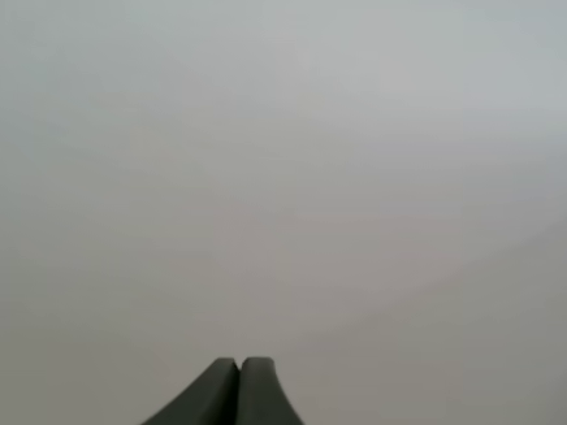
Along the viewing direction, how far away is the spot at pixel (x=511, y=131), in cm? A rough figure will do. It's about 47 centimeters away.
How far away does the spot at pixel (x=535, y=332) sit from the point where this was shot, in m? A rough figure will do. 0.47 meters.
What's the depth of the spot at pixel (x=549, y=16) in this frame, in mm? I'd say 479 millimeters.
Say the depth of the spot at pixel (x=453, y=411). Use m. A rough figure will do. Maybe 0.47 meters.
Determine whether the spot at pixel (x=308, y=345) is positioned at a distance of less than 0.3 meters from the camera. no
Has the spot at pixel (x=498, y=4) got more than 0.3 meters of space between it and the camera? yes
